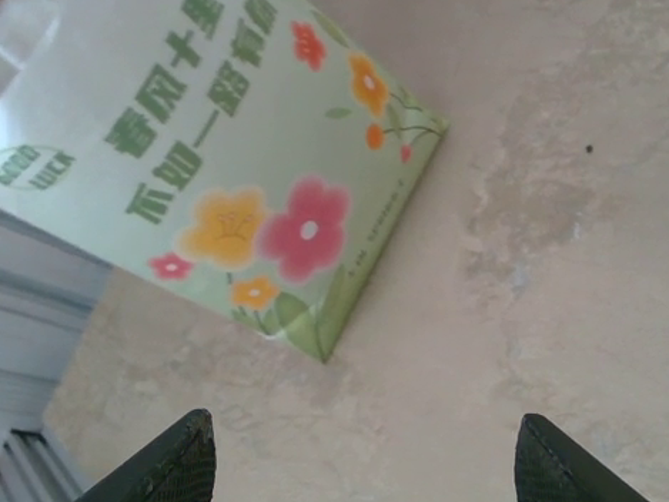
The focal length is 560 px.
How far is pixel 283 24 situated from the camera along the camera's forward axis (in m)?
0.30

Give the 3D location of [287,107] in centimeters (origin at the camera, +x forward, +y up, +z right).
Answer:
(30.7, 7.8, -2.5)

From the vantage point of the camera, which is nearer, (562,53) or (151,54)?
(151,54)

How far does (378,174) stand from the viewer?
0.37 metres

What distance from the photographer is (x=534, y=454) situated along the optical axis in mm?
83

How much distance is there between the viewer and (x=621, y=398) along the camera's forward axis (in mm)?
273

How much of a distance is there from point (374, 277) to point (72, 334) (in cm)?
52.6

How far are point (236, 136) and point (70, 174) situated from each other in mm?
79

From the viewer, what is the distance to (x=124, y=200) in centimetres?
27.7

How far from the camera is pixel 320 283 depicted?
1.203ft

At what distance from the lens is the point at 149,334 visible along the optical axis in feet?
1.96

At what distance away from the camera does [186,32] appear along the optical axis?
0.25 meters

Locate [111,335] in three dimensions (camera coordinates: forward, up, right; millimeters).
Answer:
(653, -97, -254)

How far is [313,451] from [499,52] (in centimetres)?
32.4

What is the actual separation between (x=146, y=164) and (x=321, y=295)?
5.86 inches

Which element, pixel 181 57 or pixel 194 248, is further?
pixel 194 248

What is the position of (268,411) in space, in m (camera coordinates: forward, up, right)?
(0.437, -0.124, -0.050)

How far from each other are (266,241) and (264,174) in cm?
4.1

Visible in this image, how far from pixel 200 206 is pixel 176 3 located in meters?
0.10

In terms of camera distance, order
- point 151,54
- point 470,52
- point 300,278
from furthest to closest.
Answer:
point 470,52 → point 300,278 → point 151,54

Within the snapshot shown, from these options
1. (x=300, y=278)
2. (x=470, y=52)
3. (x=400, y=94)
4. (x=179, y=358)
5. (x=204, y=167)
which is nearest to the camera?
(x=204, y=167)

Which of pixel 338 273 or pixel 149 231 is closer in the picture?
pixel 149 231

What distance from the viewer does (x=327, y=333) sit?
40.0 centimetres
